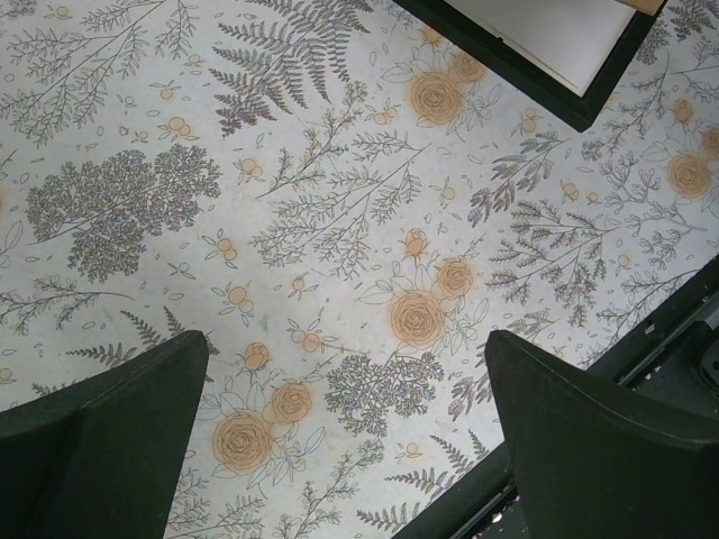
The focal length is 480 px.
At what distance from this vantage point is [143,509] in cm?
10.2

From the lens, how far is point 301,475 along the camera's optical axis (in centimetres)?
32.3

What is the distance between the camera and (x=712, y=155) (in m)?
0.402

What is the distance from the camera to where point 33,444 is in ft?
0.220

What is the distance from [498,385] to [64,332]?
29.5cm

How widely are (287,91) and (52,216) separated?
0.612ft

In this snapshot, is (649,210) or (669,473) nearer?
(669,473)

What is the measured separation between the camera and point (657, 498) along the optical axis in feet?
0.219

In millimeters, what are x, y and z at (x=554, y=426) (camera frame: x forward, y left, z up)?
(100, -41, -33)

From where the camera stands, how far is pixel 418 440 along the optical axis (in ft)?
1.104

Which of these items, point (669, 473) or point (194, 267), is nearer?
point (669, 473)

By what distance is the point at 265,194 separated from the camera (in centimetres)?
34.8

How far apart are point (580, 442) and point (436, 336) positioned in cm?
26.0

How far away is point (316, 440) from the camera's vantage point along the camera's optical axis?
0.327 m

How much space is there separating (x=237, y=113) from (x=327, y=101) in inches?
2.65

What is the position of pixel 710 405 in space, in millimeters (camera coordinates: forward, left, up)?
(368, -270, -105)

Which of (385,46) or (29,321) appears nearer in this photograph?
(29,321)

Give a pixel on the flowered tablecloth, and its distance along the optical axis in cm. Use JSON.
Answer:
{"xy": [215, 168], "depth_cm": 34.6}
